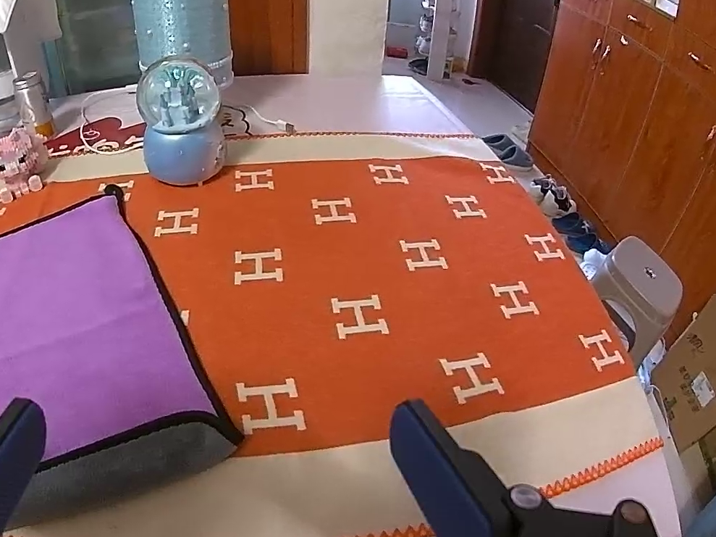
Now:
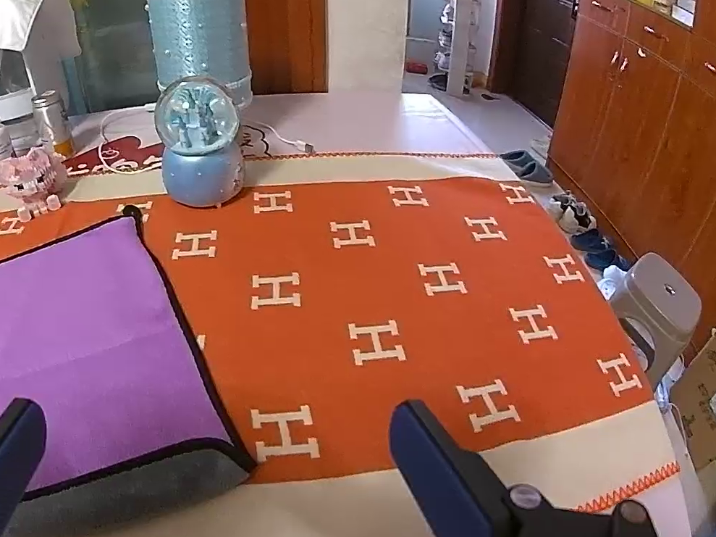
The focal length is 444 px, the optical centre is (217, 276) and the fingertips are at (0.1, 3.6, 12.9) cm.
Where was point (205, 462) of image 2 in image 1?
[192, 437]
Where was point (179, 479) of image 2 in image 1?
[167, 455]
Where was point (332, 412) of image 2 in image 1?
[317, 385]
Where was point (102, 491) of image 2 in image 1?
[89, 468]
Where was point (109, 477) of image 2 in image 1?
[96, 453]
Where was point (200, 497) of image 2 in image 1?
[188, 471]
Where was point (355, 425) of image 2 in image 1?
[340, 398]
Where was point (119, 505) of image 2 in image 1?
[107, 482]
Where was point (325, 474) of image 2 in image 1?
[312, 446]
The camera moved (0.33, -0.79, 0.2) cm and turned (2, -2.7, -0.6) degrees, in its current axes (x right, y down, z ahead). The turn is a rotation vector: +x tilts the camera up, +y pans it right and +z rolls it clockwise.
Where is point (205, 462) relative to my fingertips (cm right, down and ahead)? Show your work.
Same point in image 1: (192, 437)
Lens distortion: small
Corrected for the turn = (192, 437) rotated by (-2, 2.7, 0.6) degrees = (211, 454)
Parallax in y = 454 - 462 = -8 px, too small to triangulate
Estimated depth ≈ 28.6 cm
Right of the camera ≈ -0.8 cm
Down from the camera ≈ 12.7 cm
From the fingertips = (right, down, depth) - fingertips = (-0.8, 12.7, 28.6) - (0.1, 3.6, 12.9) = (-0.9, 9.1, 15.7) cm
Is that point where the fingertips would close? no
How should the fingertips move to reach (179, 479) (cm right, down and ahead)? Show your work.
Same point in image 1: (167, 455)
Lens distortion: too large to triangulate
Estimated depth ≈ 28.0 cm
Right of the camera ≈ -2.6 cm
Down from the camera ≈ 13.8 cm
From the fingertips = (right, down, depth) - fingertips = (-2.6, 13.8, 28.0) - (0.1, 3.6, 12.9) = (-2.7, 10.2, 15.1) cm
Is that point where the fingertips would close? no
